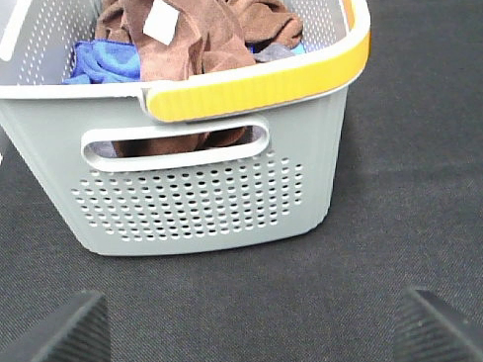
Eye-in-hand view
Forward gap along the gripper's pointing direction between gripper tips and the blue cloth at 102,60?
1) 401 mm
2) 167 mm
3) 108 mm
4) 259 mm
1
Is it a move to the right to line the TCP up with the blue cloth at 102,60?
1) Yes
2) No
2
